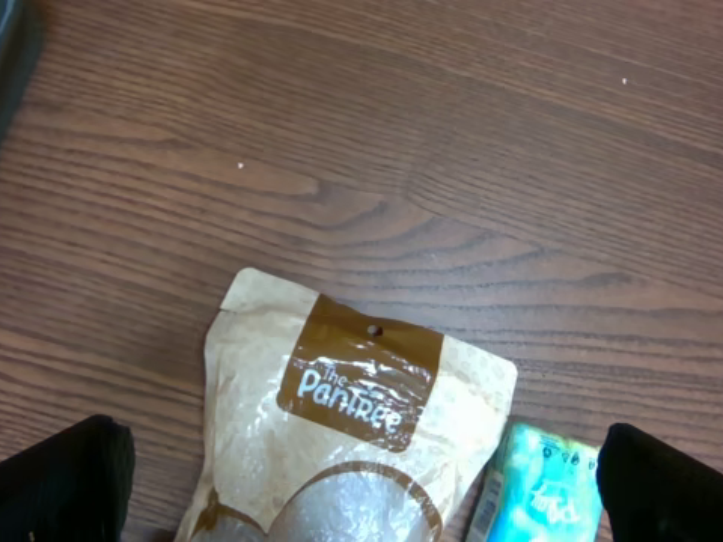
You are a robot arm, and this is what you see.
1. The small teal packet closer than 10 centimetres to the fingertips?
No
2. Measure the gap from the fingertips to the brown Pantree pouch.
Approx. 13.7 centimetres
